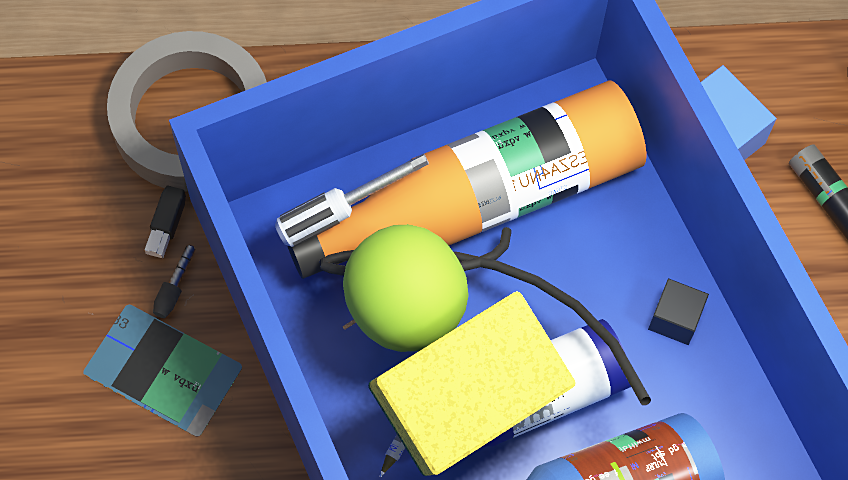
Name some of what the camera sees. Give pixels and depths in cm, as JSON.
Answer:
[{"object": "plug", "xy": [165, 220], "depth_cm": 114.2}, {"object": "bottle", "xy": [498, 174], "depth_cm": 110.6}]

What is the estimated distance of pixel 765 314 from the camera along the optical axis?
1.077 meters

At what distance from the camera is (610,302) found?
113.7 centimetres

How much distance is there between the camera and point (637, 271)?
1.146 metres

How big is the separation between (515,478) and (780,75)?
335 millimetres

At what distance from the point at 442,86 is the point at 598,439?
0.245 metres

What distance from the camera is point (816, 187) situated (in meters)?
1.155

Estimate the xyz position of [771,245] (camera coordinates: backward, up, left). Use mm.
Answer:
(-1027, -3, -200)

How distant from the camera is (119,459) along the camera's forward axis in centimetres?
109.7

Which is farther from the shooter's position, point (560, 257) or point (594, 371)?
point (560, 257)

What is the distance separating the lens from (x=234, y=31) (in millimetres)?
2209

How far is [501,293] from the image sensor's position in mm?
1139

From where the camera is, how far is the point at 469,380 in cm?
99.7

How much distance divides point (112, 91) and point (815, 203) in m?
0.466

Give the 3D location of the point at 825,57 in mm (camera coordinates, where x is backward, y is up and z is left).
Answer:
(-1209, 124, -272)

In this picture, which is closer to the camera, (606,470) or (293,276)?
(606,470)

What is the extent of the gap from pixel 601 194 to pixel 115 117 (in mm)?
321
